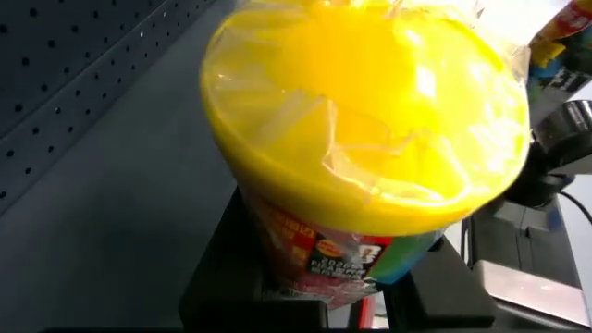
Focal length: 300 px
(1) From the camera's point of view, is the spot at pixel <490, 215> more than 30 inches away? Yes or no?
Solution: No.
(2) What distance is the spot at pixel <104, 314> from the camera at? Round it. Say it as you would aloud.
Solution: Eight inches.
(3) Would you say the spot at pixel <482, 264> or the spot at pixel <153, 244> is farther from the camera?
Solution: The spot at pixel <482, 264>.
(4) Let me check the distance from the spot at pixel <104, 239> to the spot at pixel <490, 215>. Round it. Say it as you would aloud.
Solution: Twenty inches.
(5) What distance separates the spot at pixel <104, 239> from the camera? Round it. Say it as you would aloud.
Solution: Ten inches.
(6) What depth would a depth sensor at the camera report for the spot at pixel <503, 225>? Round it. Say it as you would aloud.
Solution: Eighteen inches.
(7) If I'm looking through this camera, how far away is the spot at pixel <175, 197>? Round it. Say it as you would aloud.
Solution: Eleven inches.
